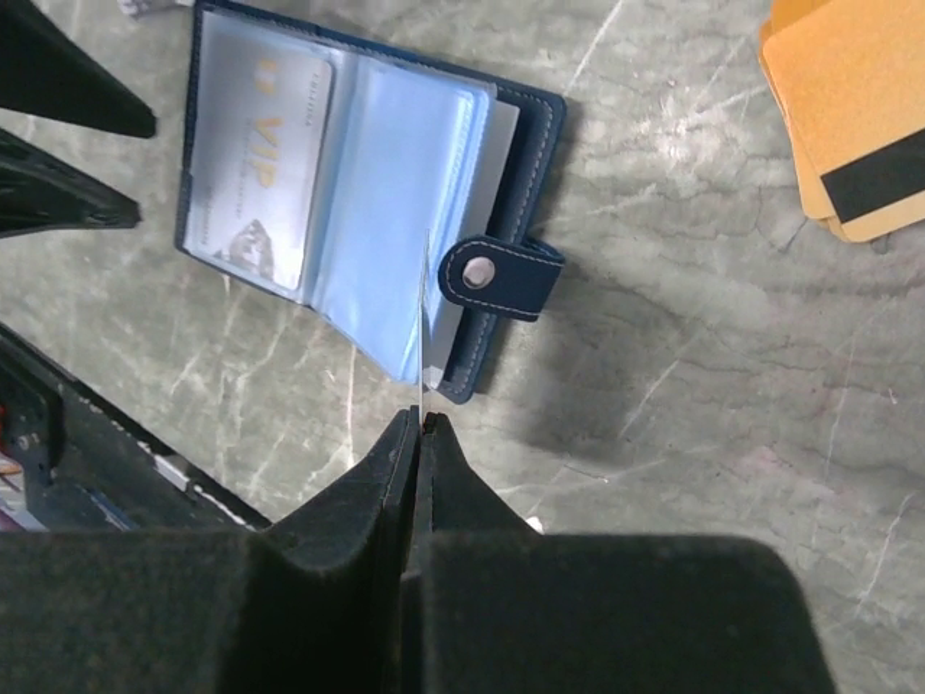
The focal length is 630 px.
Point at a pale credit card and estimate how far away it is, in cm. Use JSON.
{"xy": [262, 100], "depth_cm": 23.1}
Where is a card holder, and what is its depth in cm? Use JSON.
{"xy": [419, 112], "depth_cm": 19.2}
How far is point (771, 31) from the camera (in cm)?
15.1
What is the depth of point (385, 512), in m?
0.084
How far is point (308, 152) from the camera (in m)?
0.228
